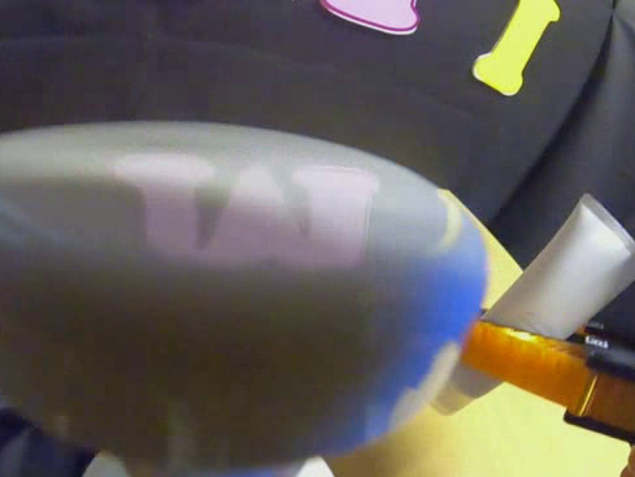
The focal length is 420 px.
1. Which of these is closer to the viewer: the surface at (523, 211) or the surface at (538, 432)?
The surface at (538, 432).
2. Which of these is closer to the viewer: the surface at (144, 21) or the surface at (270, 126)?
The surface at (144, 21).
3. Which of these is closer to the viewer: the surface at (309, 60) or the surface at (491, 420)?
The surface at (491, 420).
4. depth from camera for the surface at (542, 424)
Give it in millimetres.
About 436 mm.
